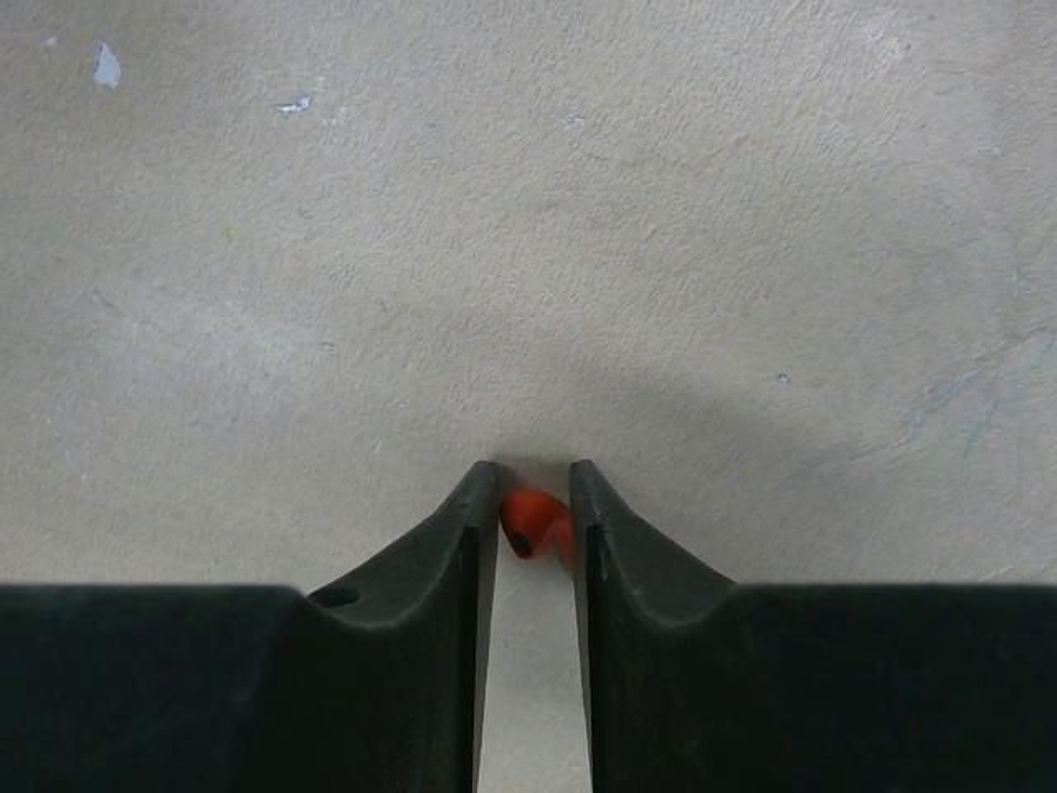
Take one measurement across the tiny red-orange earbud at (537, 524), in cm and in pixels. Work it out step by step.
Physical span ≈ 1.6 cm
Edges: (537, 489), (537, 557)
Span in the image = 557 − 489 = 68 px
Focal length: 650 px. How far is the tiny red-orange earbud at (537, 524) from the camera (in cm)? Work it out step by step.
Distance = focal length × physical span / span in the image = 650 × 1.6 / 68 = 15.3 cm
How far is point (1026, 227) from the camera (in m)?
0.134
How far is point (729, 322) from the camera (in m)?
0.141
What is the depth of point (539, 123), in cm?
12.9
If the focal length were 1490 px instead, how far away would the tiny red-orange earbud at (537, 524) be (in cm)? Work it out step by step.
Distance = focal length × physical span / span in the image = 1490 × 1.6 / 68 = 35.1 cm
